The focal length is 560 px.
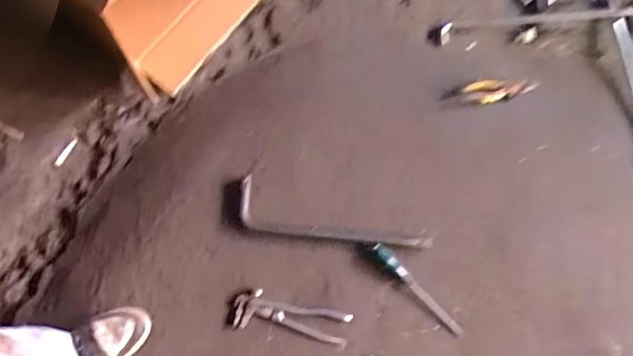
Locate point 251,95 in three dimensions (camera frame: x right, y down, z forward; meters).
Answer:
(-0.161, -0.206, 1.403)

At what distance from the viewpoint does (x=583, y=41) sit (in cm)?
144.2

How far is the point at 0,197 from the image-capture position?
130.5 centimetres

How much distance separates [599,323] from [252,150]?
2.798ft

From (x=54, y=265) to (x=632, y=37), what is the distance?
1533mm

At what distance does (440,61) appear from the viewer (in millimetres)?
1411

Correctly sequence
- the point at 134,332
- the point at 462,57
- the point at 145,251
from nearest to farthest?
1. the point at 134,332
2. the point at 145,251
3. the point at 462,57

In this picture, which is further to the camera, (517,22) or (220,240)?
(517,22)

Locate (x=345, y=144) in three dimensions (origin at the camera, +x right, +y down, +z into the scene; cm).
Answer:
(7.2, -8.3, 138.1)

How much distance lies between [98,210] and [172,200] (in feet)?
0.603

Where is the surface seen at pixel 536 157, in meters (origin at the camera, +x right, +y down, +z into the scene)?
(0.500, -0.047, 1.275)

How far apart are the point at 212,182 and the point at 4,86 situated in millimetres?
567

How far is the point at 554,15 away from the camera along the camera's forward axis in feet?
4.577

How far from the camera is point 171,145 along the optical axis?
52.78 inches

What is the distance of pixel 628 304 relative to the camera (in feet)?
4.033

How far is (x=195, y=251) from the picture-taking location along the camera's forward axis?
1.224 metres

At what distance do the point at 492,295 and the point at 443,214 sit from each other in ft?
0.661

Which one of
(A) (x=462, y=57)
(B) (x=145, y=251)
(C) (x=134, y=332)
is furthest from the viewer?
(A) (x=462, y=57)

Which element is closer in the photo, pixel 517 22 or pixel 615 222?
pixel 615 222

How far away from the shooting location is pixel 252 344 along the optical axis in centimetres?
117.4

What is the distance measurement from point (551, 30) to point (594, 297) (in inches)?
26.04

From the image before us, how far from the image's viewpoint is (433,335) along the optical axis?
1192 mm
